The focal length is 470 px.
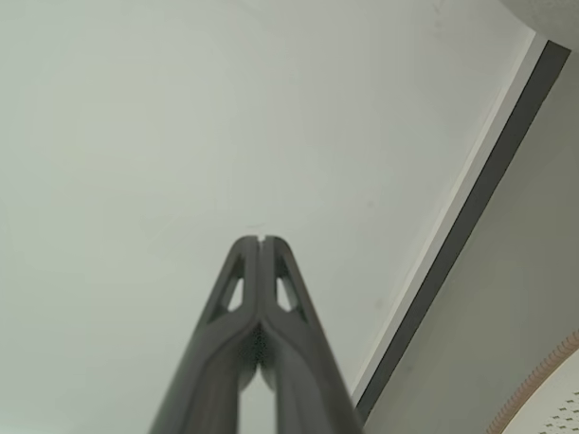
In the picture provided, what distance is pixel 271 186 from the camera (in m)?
0.714

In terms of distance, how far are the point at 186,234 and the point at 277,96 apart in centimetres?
26.4

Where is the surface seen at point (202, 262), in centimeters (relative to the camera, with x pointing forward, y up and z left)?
(77.0, -7.7, 14.7)

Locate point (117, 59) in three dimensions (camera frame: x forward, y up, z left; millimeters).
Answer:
(592, 206, 225)

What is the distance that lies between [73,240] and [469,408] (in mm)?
685

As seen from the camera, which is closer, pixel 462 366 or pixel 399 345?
pixel 462 366

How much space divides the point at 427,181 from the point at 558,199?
7.15 inches

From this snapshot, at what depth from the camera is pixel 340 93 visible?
65.1 centimetres

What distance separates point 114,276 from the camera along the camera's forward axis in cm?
76.5

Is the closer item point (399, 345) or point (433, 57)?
point (433, 57)

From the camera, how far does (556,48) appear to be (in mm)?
650

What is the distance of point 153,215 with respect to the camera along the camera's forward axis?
714 mm

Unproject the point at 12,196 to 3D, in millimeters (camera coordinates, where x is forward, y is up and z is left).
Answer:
(674, 31, 417)

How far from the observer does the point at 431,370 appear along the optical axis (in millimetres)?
851

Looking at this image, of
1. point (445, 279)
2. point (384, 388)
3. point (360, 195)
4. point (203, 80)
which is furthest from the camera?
point (384, 388)

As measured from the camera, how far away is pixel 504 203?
2.455 feet

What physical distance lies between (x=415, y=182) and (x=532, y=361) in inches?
11.91

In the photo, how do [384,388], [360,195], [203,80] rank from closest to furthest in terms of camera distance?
1. [203,80]
2. [360,195]
3. [384,388]

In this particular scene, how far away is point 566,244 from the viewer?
2.038 feet

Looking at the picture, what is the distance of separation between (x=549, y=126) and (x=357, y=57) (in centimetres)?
30.2

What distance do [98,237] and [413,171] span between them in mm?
508

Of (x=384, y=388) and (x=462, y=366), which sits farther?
(x=384, y=388)

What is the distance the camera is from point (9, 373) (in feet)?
2.801
